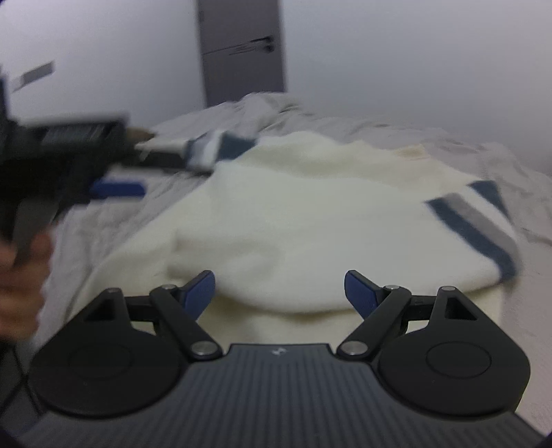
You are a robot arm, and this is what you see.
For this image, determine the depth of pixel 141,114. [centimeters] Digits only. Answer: 157.0
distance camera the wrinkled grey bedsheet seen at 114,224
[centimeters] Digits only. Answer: 39.3
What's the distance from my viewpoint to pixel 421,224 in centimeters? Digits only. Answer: 30.1
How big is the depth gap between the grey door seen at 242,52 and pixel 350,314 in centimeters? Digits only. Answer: 127.0
